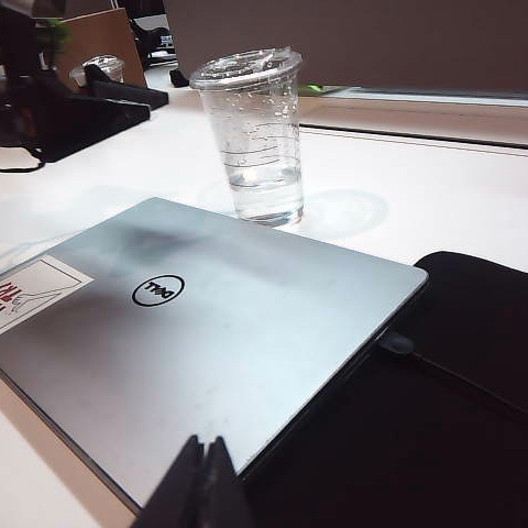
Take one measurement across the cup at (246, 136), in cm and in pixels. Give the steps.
Actual size ≈ 14.1 cm
Edge pixels: (245, 52), (248, 218)
Size in the image = √((248 − 245)² + (218 − 52)²) = 166 px
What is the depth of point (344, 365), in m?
0.279
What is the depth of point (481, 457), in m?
0.232
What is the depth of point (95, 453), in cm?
25.7
